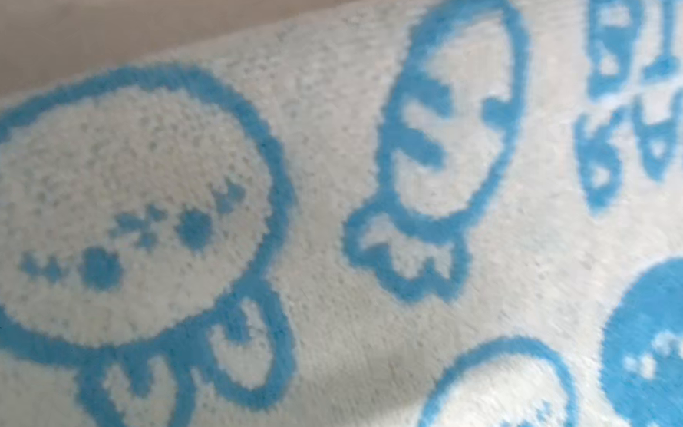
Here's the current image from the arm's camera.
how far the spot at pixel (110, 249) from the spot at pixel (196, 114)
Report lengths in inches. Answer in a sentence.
The vector from the spot at pixel (110, 249) to the spot at pixel (196, 114) has a length of 1.0 inches.
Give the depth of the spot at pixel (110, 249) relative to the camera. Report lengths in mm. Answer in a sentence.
The spot at pixel (110, 249) sits 94 millimetres from the camera.
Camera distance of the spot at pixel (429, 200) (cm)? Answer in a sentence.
Looking through the camera, the spot at pixel (429, 200) is about 11.0 centimetres away.
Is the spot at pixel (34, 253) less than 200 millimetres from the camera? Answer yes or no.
yes
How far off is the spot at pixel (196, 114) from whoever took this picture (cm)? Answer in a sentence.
The spot at pixel (196, 114) has a depth from the camera of 9.7 centimetres.
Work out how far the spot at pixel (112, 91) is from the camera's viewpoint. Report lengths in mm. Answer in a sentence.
From where the picture was taken, the spot at pixel (112, 91) is about 94 millimetres away.
